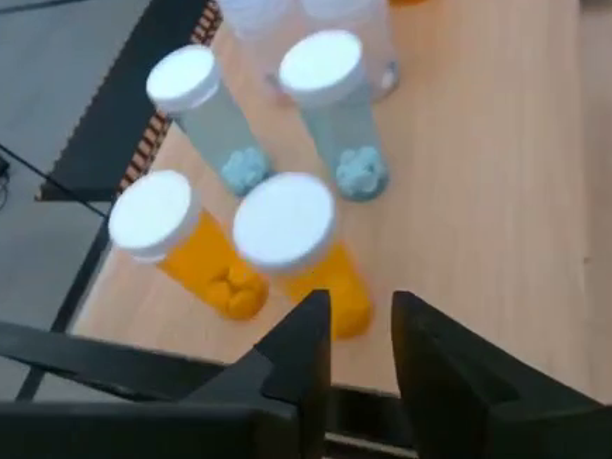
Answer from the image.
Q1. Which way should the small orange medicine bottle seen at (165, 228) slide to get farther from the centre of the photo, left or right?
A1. left

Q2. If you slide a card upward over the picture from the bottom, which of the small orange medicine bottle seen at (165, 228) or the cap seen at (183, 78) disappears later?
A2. the cap

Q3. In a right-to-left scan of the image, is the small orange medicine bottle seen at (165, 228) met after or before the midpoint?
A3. after

